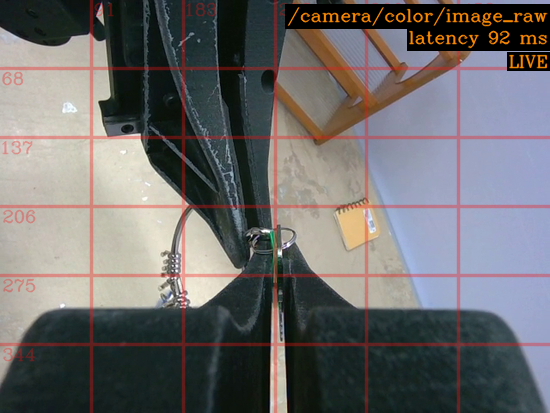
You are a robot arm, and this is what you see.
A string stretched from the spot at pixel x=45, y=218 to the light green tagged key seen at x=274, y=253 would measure 396 millimeters.
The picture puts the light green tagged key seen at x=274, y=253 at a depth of 123 millimeters.
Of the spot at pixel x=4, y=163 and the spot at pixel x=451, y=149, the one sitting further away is the spot at pixel x=451, y=149.
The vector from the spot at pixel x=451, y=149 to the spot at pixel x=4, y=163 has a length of 696 millimeters.
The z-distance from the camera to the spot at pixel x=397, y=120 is 701 millimeters.
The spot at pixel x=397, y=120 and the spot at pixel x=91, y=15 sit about 618 millimeters from each other.
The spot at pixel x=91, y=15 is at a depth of 202 millimeters.
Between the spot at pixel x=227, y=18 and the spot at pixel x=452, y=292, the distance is 742 millimeters.
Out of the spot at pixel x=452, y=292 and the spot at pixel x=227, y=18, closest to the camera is the spot at pixel x=227, y=18.
